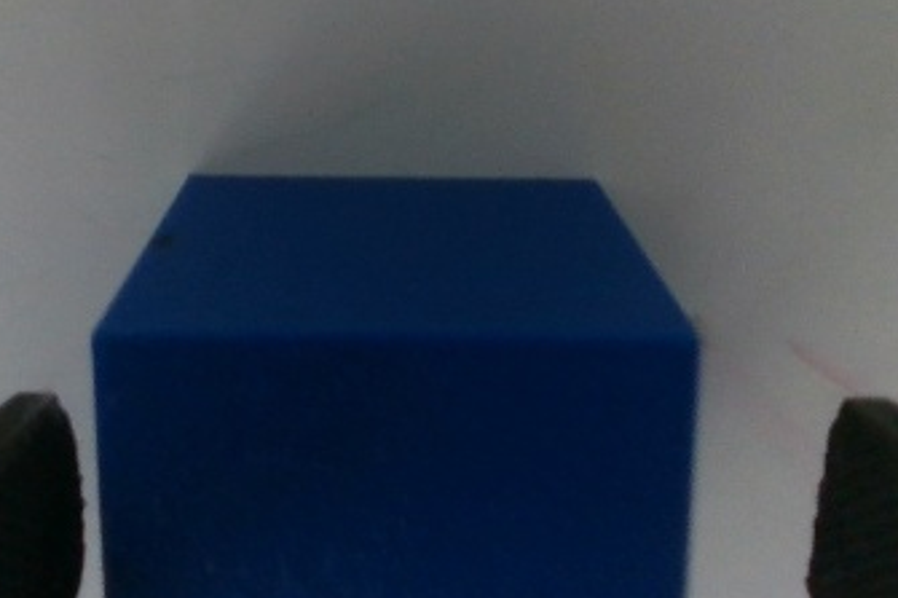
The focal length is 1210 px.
**Question:** How far are the fingers' ends from the blue cube near (x=392, y=400)? Tell me briefly.
**Answer:** 16 mm from the fingertips.

